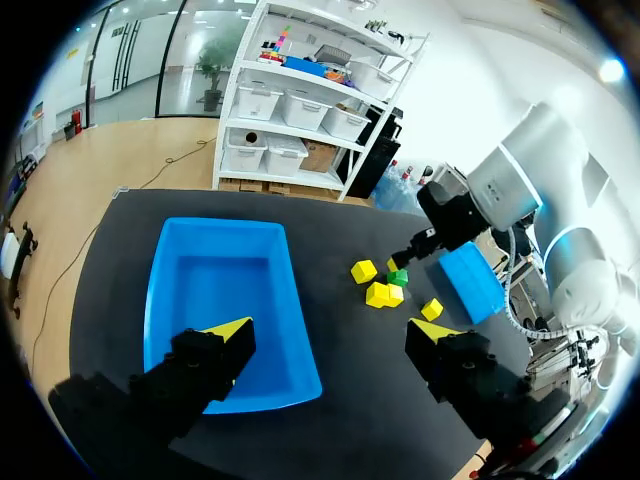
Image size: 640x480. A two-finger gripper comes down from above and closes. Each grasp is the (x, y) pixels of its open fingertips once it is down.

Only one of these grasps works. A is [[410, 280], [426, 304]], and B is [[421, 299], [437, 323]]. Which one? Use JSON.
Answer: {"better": "B", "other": "finger_hits_object"}

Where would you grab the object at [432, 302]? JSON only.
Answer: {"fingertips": [[420, 303], [437, 319]]}

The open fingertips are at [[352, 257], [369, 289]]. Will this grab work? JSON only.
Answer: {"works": false, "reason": "blocked"}

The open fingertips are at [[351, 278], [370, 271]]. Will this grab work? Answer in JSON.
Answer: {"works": true}

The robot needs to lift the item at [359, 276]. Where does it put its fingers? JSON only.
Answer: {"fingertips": [[340, 264], [381, 280]]}

